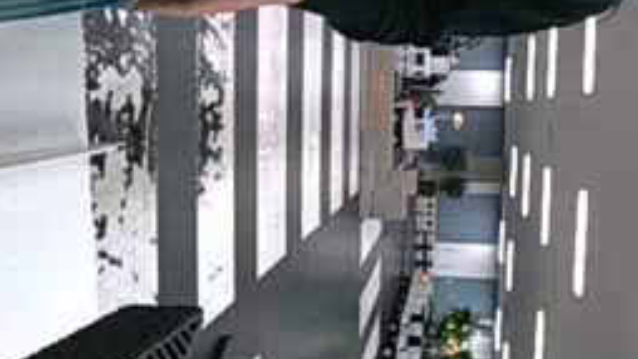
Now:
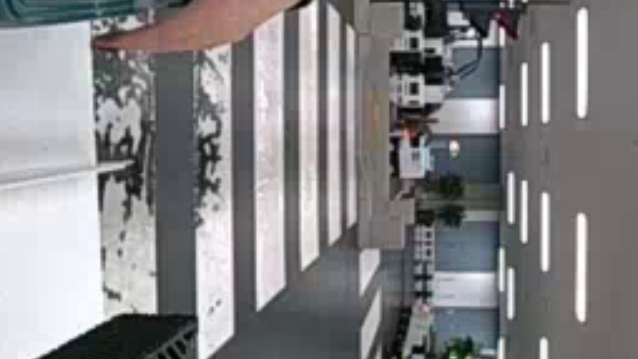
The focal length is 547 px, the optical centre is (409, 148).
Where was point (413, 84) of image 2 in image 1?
[418, 54]
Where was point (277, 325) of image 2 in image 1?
[277, 292]
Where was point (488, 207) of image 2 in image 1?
[490, 179]
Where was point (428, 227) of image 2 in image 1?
[429, 198]
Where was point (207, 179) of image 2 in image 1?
[208, 148]
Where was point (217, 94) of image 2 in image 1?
[219, 62]
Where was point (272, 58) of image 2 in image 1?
[276, 28]
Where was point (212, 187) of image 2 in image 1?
[213, 155]
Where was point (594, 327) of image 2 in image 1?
[590, 302]
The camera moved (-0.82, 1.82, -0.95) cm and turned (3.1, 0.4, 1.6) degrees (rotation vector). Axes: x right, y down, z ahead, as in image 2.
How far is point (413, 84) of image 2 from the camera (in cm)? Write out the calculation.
Same point in image 1: (418, 54)
Lens distortion: small
Without the rotation = (418, 54) rotated by (-3.1, -0.4, -1.6) degrees = (412, 84)
Shift in x = 412 − 413 = -1 px, too small to triangulate
Depth ≈ 912.3 cm
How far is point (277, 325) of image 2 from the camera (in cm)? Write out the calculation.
Same point in image 1: (277, 292)
Lens distortion: small
Without the rotation = (277, 292) rotated by (-3.1, -0.4, -1.6) degrees = (275, 328)
Shift in y = 328 − 325 = 3 px, too small to triangulate
Depth ≈ 347.8 cm
